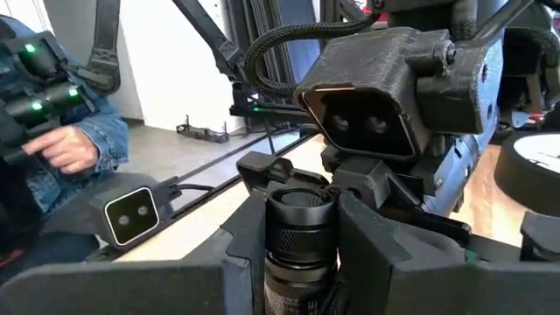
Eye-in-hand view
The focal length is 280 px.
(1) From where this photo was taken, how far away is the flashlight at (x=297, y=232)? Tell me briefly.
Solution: From the viewpoint of this photo, the flashlight at (x=297, y=232) is 9.1 cm away.
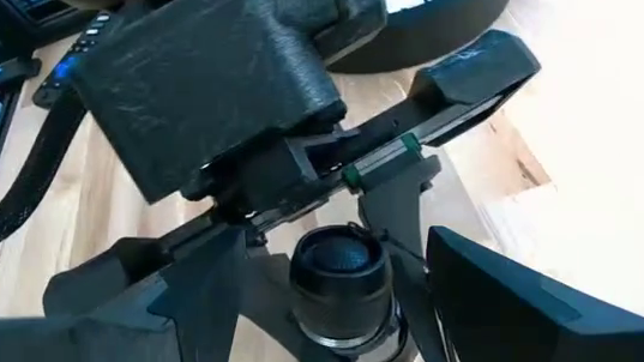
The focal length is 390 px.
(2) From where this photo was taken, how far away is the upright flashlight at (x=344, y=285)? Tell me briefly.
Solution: From the viewpoint of this photo, the upright flashlight at (x=344, y=285) is 11.5 cm away.
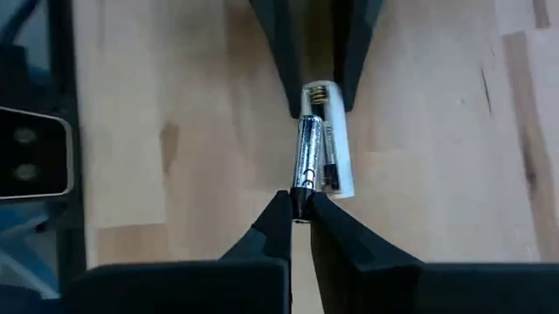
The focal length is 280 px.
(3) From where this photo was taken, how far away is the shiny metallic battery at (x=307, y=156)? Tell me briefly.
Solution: From the viewpoint of this photo, the shiny metallic battery at (x=307, y=156) is 10.8 cm away.
